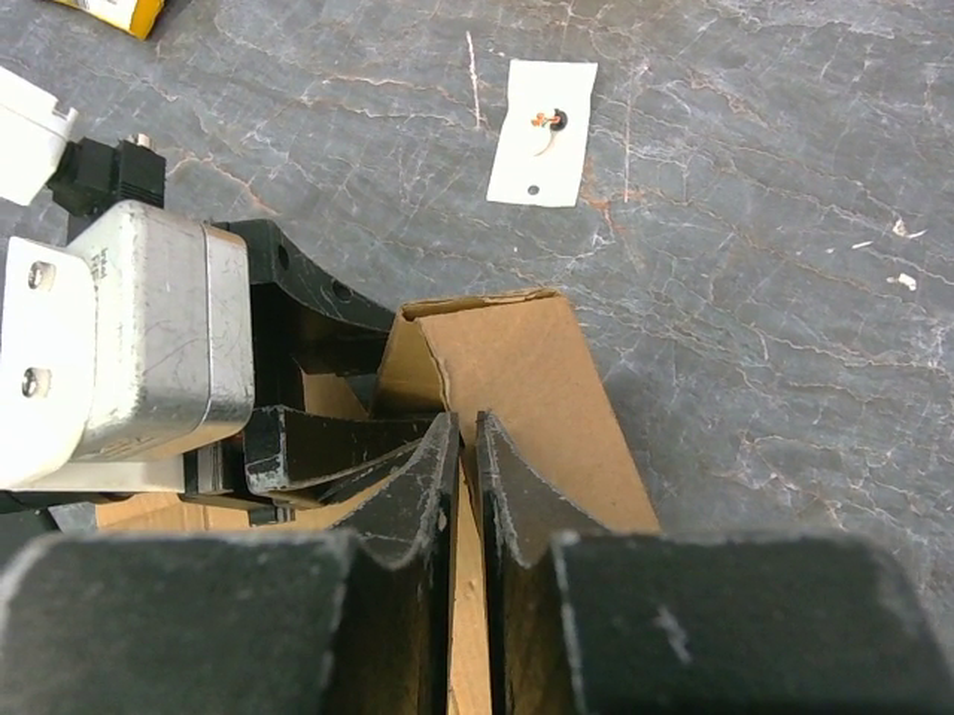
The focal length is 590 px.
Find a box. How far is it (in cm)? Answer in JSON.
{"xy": [509, 353], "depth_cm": 16.5}
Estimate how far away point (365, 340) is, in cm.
21.1
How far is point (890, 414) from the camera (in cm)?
22.7
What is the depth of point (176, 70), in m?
0.365
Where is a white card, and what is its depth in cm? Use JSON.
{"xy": [538, 163], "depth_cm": 29.2}
